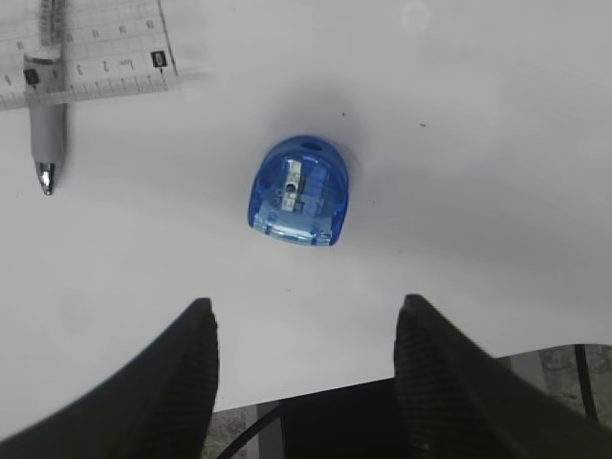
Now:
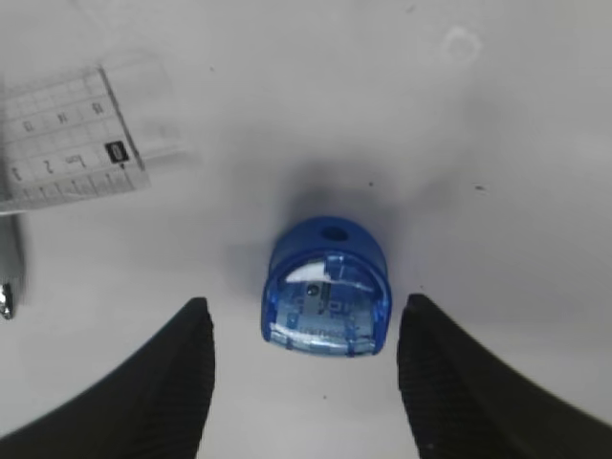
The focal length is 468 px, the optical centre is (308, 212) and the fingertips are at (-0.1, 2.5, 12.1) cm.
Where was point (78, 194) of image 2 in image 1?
[124, 90]
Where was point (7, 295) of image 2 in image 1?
[50, 174]
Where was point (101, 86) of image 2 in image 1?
[156, 8]
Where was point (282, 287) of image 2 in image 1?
[268, 181]
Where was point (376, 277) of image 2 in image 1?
[340, 183]
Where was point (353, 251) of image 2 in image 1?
[324, 158]
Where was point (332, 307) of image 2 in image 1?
[303, 204]
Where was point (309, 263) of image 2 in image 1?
[290, 164]
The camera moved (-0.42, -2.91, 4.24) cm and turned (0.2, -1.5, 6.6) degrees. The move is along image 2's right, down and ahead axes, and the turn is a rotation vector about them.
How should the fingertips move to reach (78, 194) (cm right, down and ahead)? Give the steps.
Match in image 1: (124, 90)
Lens distortion: small
Corrected for the turn = (124, 90) rotated by (-0.2, 1.5, -6.6) degrees = (126, 114)
Parallax in y = 114 − 194 = -80 px
Pixels from centre = 114 − 212 = -98 px
Depth = (focal length × move down − pixels from centre × move ahead) / parallax = (468 × (-2.91) − (-98) × 4.24) / (-80) = (-1361.88 − (-415.52)) / (-80) = -946.36 / (-80) = 11.8 cm
Right of the camera = (x − centre x) × depth / focal length = (78 − 308) × 11.8 / 468 = -5.8 cm
Down from the camera = (y − centre y) × depth / focal length = (194 − 212) × 11.8 / 468 = -0.5 cm
Offset = (right, down, depth) − fingertips = (-5.8, -0.5, 11.8) − (-0.1, 2.5, 12.1) = (-5.7, -3.0, -0.3) cm
Is that point where the fingertips would close? no
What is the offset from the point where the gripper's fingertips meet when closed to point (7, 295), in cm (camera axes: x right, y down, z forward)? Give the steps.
Match in image 1: (50, 174)
Lens distortion: small
Corrected for the turn = (50, 174) rotated by (-0.2, 1.5, -6.6) degrees = (63, 205)
Parallax in y = 205 − 295 = -90 px
Pixels from centre = 205 − 212 = -7 px
Depth = (focal length × move down − pixels from centre × move ahead) / parallax = (468 × (-2.91) − (-7) × 4.24) / (-90) = (-1361.88 − (-29.68)) / (-90) = -1332.2 / (-90) = 14.8 cm
Right of the camera = (x − centre x) × depth / focal length = (7 − 308) × 14.8 / 468 = -9.5 cm
Down from the camera = (y − centre y) × depth / focal length = (295 − 212) × 14.8 / 468 = 2.6 cm
Offset = (right, down, depth) − fingertips = (-9.5, 2.6, 14.8) − (-0.1, 2.5, 12.1) = (-9.4, 0.1, 2.7) cm
Is that point where the fingertips would close? no
